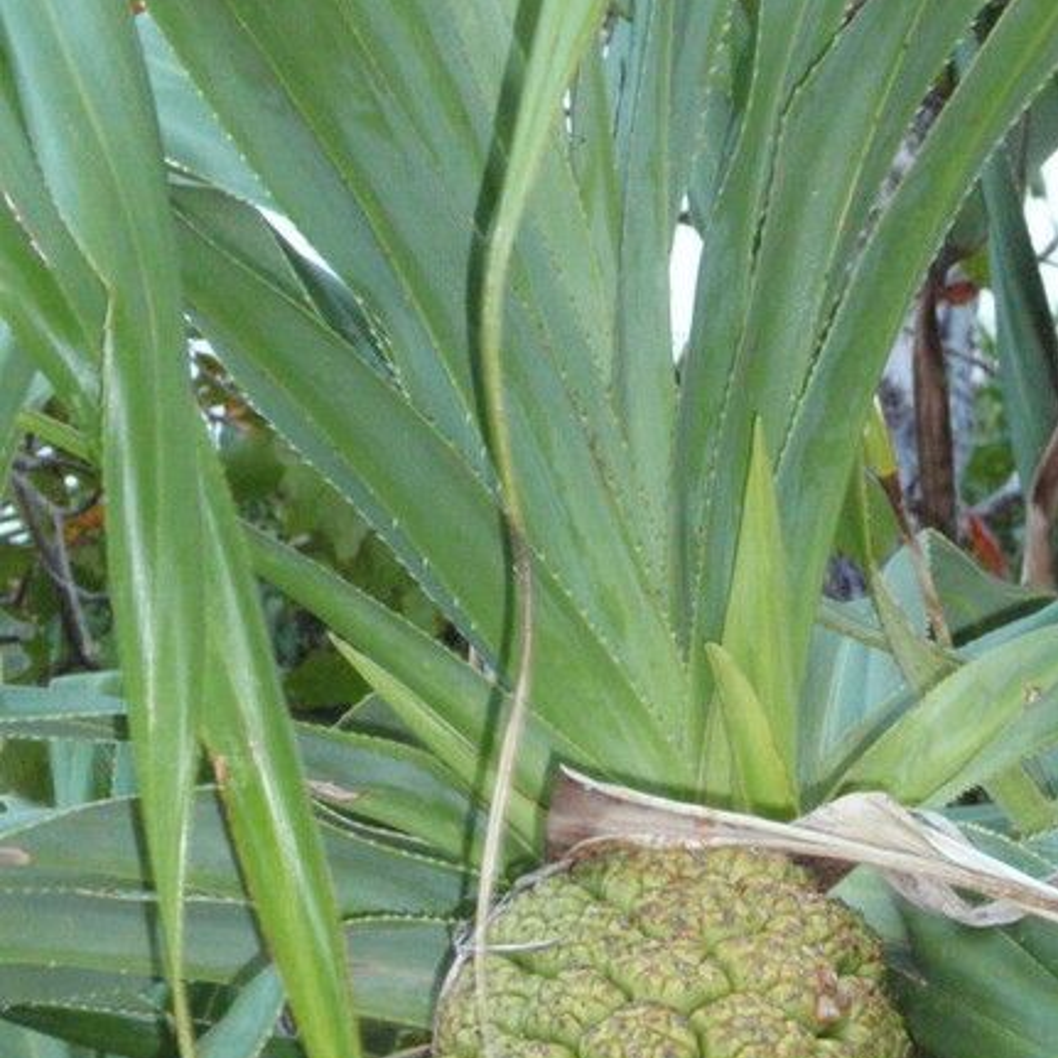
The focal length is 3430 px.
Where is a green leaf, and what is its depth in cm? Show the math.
Location: (452, 516)
Opposite edges: (182, 251), (678, 762)
Apparent size = sqrt((678 - 182)**2 + (762 - 251)**2) = 712 px
Real size ~ 26.9 cm
Depth = focal length * real size / apparent size = 3430 * 26.9 / 712 = 129.6 cm
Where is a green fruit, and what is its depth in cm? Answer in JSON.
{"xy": [668, 1034], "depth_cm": 119.0}
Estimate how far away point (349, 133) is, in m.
1.289
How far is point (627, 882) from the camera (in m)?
1.243
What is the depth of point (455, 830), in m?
1.345
